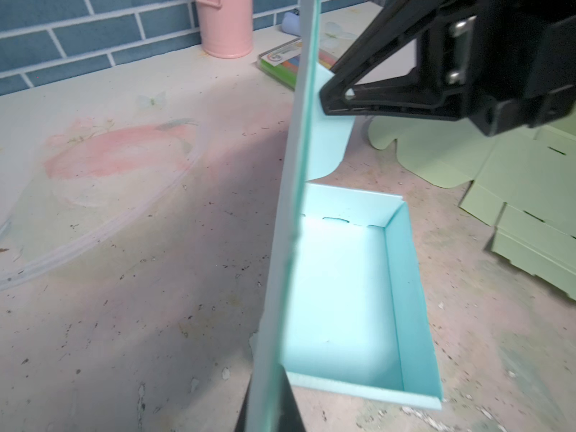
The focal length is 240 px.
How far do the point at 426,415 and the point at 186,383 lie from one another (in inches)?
6.94

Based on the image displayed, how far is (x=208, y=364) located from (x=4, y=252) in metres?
0.22

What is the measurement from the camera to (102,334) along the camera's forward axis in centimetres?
17.5

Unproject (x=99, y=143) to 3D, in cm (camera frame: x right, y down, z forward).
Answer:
(-23.8, -8.5, 29.1)

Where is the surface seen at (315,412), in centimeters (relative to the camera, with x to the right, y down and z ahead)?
(1.9, 13.1, 16.6)

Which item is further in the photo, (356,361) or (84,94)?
(84,94)

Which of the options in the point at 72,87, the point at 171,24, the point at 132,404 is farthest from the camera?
the point at 171,24

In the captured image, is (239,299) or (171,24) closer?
(239,299)

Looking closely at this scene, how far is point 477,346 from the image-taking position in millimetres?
209

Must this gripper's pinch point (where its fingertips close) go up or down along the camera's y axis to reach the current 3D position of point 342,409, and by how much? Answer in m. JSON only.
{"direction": "down", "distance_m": 0.072}

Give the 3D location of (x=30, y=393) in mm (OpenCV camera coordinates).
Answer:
(-185, 118, 148)

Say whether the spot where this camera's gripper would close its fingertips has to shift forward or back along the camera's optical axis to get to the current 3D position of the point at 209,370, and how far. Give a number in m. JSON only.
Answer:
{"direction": "forward", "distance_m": 0.082}

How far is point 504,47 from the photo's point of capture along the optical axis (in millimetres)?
131

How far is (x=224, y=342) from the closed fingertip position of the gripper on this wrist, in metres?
0.11

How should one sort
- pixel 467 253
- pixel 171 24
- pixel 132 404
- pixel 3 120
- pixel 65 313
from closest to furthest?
1. pixel 132 404
2. pixel 65 313
3. pixel 467 253
4. pixel 3 120
5. pixel 171 24

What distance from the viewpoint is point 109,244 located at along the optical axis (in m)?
0.22

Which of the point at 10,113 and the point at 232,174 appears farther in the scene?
the point at 10,113

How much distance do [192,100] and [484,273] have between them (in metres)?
0.41

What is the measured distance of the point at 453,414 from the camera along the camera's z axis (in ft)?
0.58

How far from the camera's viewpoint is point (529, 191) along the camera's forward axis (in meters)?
0.32

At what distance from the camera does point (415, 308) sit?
0.619ft

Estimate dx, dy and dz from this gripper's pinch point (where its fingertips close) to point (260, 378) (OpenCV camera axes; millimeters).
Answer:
(0, -9, -15)

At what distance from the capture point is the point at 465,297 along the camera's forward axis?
232 mm

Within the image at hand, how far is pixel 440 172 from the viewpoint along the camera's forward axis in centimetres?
32.3

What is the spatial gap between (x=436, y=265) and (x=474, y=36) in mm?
182

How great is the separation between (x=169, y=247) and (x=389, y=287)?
208 mm

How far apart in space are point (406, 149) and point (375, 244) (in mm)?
157
